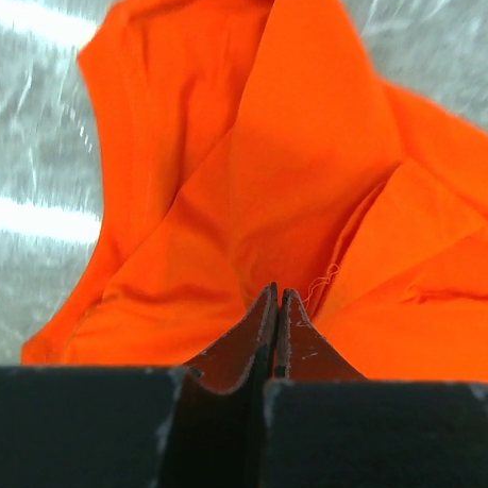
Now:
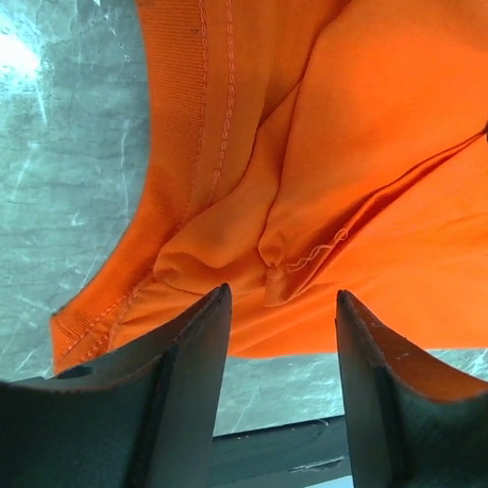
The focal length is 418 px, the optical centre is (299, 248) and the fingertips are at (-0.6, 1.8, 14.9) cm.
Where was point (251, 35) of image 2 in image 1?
[163, 122]
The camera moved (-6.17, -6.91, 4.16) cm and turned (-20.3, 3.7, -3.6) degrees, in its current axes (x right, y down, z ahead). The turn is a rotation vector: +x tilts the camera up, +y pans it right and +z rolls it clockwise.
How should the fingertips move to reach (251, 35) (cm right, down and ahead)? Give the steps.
Match in image 1: (163, 122)
Lens distortion: small
Without the rotation = (163, 122) rotated by (20.3, -3.7, 3.6) degrees = (116, -87)
Shift in x = 116 - 251 = -135 px
Pixels from centre = 116 - 299 = -183 px
Depth = (focal length × move right - pixels from centre × move ahead) / shift = (418 × (-6.17) - (-183) × 4.16) / (-135) = (-2579.06 - (-761.28)) / (-135) = -1817.78 / (-135) = 13.5 cm
Right of the camera = (x - centre x) × depth / focal length = (251 - 299) × 13.5 / 418 = -1.6 cm
Down from the camera = (y - centre y) × depth / focal length = (35 - 248) × 13.5 / 418 = -6.9 cm
Offset = (right, down, depth) - fingertips = (-1.6, -6.9, 13.5) - (-0.6, 1.8, 14.9) = (-1.0, -8.7, -1.4) cm
Between the fingers? no
